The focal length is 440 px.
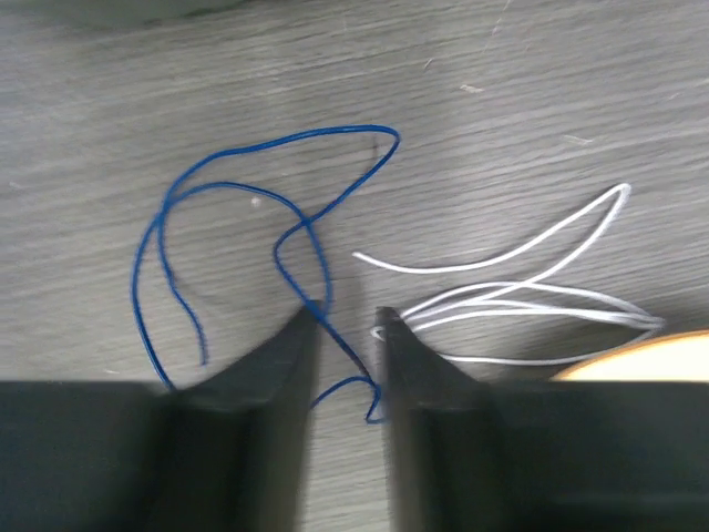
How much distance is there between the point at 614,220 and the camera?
6.97 inches

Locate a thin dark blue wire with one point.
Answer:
(321, 134)

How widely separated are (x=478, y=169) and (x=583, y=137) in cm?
4.5

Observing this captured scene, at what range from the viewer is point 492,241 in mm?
176

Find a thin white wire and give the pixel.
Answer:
(443, 269)

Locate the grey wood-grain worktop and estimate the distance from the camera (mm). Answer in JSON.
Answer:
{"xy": [554, 90], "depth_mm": 171}

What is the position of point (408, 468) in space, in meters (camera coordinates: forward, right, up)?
(0.069, 0.008, -0.032)

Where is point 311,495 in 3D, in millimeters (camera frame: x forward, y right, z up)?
(184, -19, -98)

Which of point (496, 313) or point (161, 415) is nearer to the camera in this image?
point (161, 415)

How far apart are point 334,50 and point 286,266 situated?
85mm

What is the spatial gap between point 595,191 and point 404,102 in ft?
0.281

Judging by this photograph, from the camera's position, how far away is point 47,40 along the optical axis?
160 millimetres

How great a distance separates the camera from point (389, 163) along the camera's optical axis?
6.72 inches

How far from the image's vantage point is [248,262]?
172mm

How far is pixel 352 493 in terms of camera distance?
0.184m

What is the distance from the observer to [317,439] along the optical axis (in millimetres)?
181

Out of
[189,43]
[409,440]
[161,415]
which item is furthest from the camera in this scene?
[189,43]

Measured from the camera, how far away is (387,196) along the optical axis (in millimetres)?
172

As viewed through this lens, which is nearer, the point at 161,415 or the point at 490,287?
the point at 161,415
